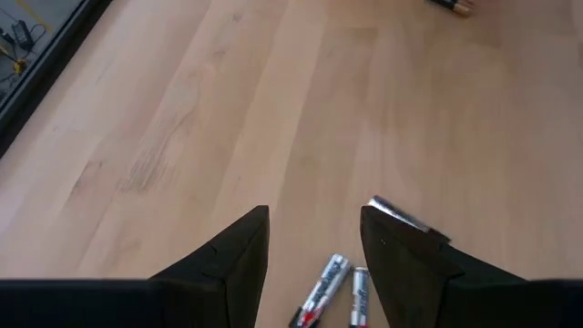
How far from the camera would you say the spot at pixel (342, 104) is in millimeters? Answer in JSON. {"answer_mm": 230}
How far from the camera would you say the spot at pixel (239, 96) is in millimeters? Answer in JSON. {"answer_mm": 260}
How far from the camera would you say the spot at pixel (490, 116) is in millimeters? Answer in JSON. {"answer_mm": 199}
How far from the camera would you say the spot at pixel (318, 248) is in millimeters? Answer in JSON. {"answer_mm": 188}
